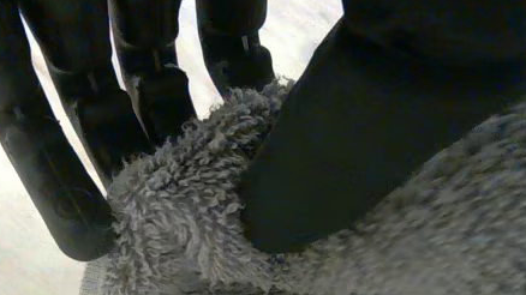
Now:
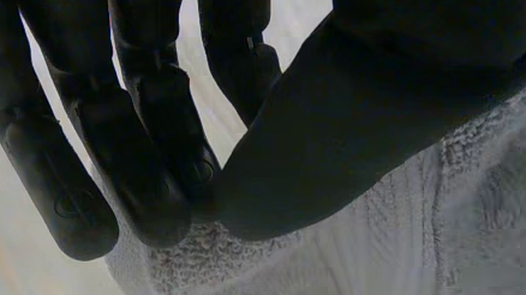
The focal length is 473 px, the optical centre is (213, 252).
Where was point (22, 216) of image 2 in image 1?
out of view
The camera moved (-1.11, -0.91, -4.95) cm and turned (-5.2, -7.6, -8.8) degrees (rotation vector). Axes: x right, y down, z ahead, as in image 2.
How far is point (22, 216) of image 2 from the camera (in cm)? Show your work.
Same point in image 1: out of view, so can't triangulate
Estimated depth ≈ 60.7 cm
